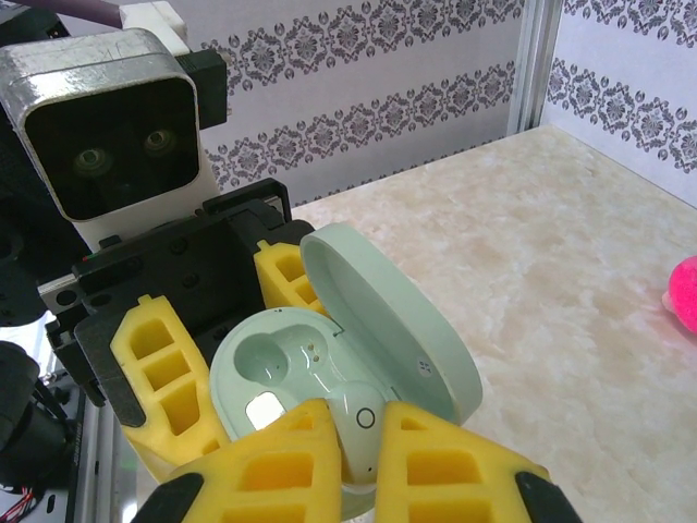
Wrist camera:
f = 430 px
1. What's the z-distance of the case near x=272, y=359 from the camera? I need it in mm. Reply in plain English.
The case near x=272, y=359 has a depth from the camera of 122 mm.
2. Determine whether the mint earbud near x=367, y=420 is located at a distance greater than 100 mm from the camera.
nope
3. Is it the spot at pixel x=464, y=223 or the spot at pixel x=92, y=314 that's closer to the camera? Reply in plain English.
Between the spot at pixel x=464, y=223 and the spot at pixel x=92, y=314, the one closer to the camera is the spot at pixel x=92, y=314.
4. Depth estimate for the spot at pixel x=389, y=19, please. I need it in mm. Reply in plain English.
The spot at pixel x=389, y=19 lies at roughly 584 mm from the camera.
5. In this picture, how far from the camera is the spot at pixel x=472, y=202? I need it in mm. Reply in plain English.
Relative to the camera, the spot at pixel x=472, y=202 sits at a depth of 607 mm.
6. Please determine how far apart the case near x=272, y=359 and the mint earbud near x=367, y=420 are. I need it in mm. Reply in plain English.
In the real scene, the case near x=272, y=359 and the mint earbud near x=367, y=420 are separated by 46 mm, point to point.
